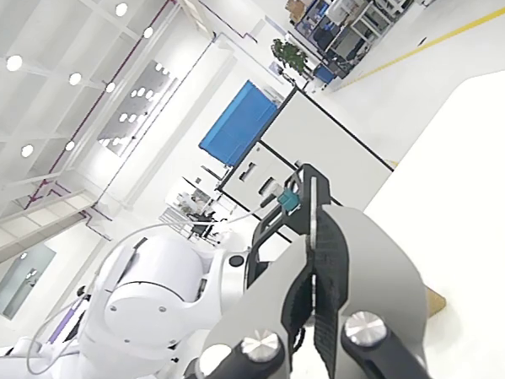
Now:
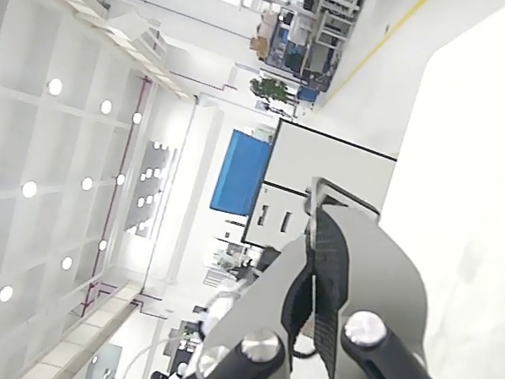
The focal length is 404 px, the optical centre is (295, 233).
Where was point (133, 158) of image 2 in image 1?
[130, 71]
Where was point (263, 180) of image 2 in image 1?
[259, 138]
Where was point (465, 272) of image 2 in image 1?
[433, 273]
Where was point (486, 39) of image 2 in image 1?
out of view
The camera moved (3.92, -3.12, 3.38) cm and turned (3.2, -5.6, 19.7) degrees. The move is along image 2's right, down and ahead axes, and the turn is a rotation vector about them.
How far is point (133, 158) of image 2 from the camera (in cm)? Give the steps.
In image 1: (130, 71)
Lens distortion: too large to triangulate
Depth by eye ≈ 650.5 cm
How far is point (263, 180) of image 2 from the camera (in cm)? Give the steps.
In image 1: (259, 138)
Lens distortion: small
Without the rotation = (259, 138) rotated by (-3.2, 5.6, -19.7) degrees = (272, 172)
Disparity in x = 272 - 263 = 9 px, too small to triangulate
Depth by eye ≈ 208.7 cm
